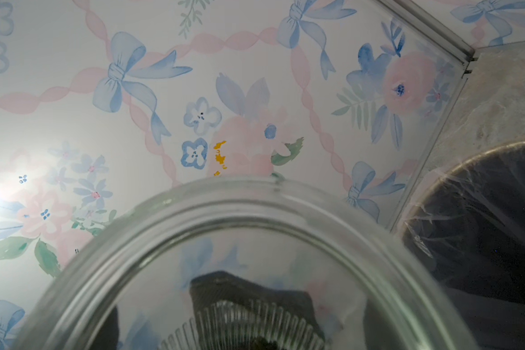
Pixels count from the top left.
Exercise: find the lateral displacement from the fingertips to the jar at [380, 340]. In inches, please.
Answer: 1.5 to the right
